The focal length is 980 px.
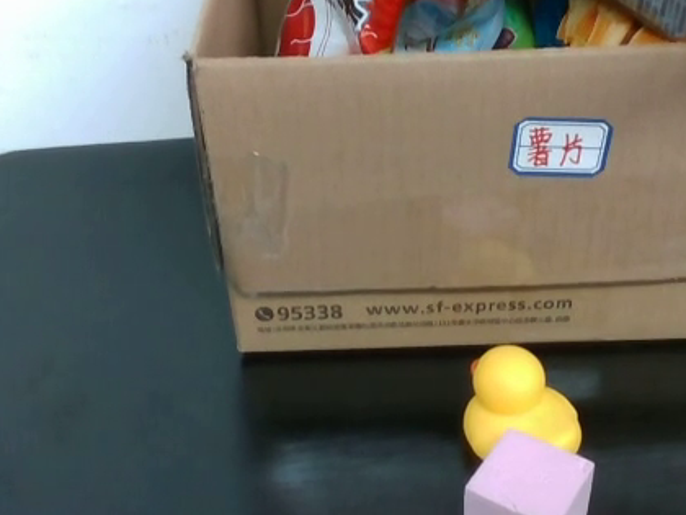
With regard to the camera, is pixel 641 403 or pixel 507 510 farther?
pixel 641 403

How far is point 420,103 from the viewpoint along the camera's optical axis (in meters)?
0.39

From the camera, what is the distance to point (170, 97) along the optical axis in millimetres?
654

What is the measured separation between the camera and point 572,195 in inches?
16.45

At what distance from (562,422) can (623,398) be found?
0.05 m

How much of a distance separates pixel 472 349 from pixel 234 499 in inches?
5.55

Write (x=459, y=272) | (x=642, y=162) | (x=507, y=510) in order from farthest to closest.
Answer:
(x=459, y=272) > (x=642, y=162) > (x=507, y=510)

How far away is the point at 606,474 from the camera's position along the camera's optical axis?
0.41 m

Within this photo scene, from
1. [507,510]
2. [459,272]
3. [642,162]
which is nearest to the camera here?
[507,510]

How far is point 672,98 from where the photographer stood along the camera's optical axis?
388mm

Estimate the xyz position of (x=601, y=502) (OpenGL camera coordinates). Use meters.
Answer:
(0.107, -0.102, -0.401)

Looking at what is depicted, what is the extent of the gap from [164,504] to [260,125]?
0.16m

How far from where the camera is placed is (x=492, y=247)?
0.44 m

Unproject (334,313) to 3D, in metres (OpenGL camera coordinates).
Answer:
(-0.004, -0.026, -0.462)

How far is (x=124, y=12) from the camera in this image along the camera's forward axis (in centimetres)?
61.9

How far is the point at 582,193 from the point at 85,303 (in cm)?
26.7

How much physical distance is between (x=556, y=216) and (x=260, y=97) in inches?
5.38

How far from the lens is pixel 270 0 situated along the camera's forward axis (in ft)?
1.96

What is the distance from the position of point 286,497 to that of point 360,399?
0.214ft

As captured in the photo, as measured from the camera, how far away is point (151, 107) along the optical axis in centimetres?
65.7

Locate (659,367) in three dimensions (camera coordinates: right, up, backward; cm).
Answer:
(15.1, -5.2, -46.6)

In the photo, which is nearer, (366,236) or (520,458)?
(520,458)
